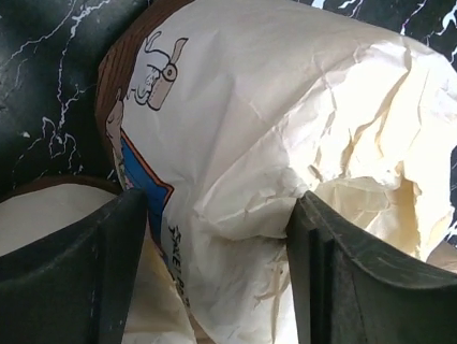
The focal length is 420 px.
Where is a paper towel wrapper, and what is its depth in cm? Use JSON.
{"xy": [262, 100], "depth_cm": 11.5}
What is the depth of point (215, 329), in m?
0.13
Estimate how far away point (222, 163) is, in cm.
11.6
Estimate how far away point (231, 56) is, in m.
0.13
